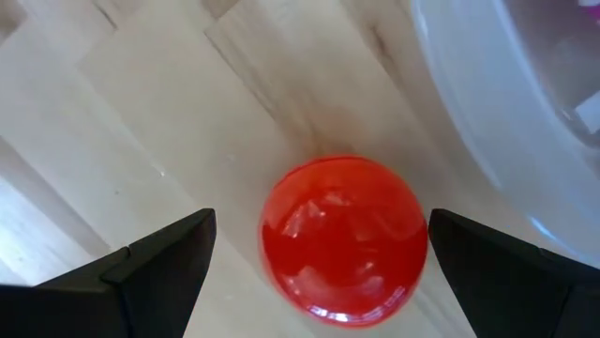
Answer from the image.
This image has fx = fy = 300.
(1) distance the shiny red ball @ x=343, y=239 and the tub wall @ x=506, y=122
Use mm. A rough figure will do.
Solution: 76mm.
(2) Estimate depth: the tub wall @ x=506, y=122. Use mm. A rough figure will do.
Solution: 110mm.
(3) Q: distance between point x=471, y=114 and point x=317, y=117 (mm)? A rough figure will do.
Solution: 56mm.
